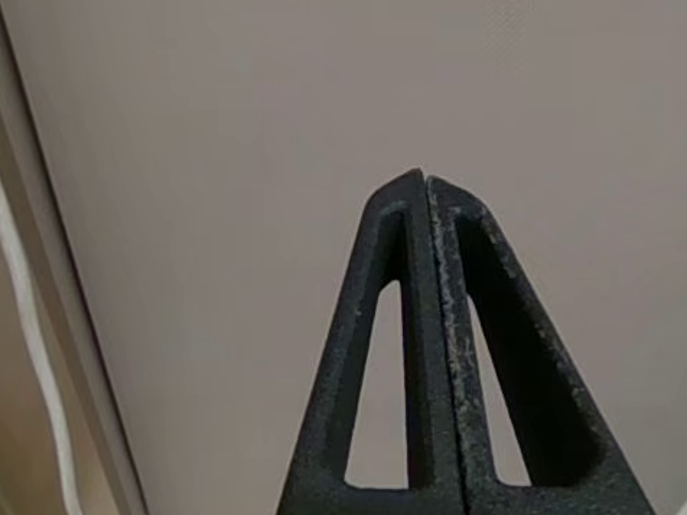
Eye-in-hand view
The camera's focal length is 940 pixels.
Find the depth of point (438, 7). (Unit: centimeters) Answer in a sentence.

Relative to the camera, point (438, 7) sits at a depth of 37.6 centimeters.

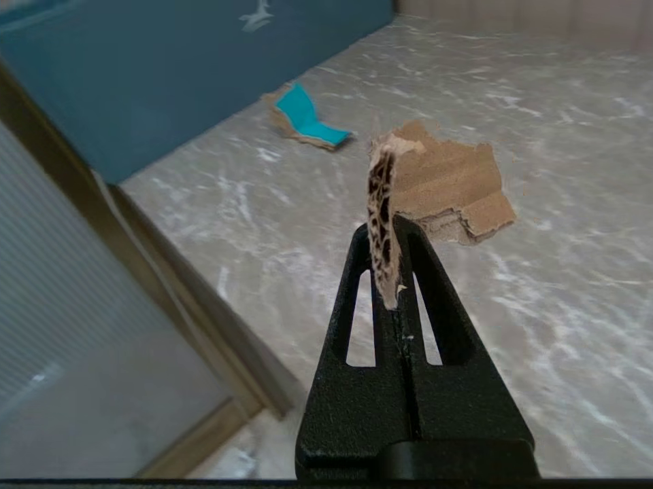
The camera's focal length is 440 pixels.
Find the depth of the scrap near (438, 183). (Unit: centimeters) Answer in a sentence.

Relative to the camera, the scrap near (438, 183) sits at a depth of 12.5 centimeters.

